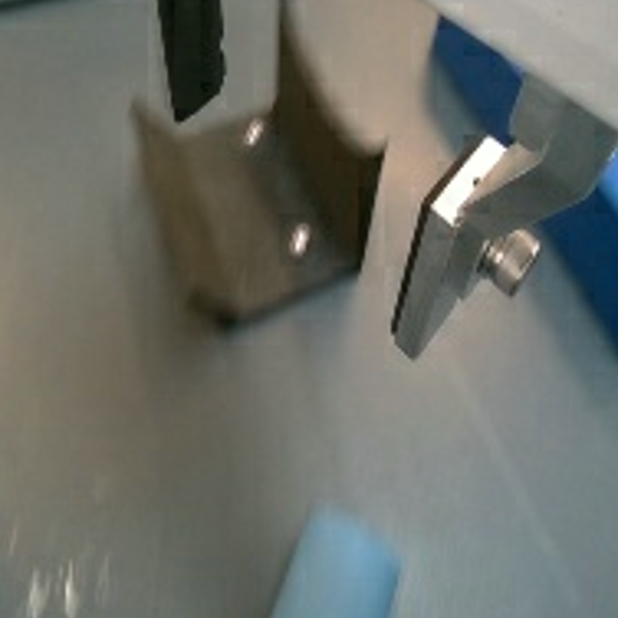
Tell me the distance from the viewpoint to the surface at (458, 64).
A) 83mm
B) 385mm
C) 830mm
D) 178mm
B
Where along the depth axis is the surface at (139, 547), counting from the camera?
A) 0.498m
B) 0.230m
B
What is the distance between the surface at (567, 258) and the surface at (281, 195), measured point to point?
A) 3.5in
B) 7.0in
B
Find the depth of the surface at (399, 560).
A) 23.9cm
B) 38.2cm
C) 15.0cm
A
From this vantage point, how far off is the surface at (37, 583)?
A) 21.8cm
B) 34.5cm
A
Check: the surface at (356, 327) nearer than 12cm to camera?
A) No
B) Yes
A
